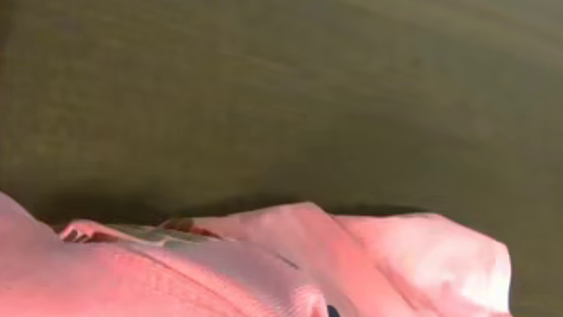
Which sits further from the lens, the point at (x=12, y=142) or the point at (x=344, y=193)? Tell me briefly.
Farther: the point at (x=344, y=193)
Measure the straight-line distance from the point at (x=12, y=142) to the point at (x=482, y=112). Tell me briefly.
Roughly 37.3 cm.
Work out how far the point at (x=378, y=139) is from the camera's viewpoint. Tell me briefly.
Approximately 43.2 cm.
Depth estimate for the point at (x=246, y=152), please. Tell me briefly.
About 39.0 cm.
